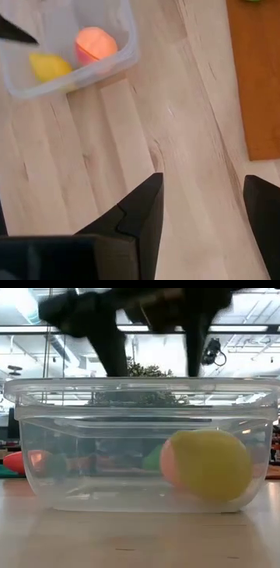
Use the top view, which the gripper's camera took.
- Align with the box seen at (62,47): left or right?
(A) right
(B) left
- B
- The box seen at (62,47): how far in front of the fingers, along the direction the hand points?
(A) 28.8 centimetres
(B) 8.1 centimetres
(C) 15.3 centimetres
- A
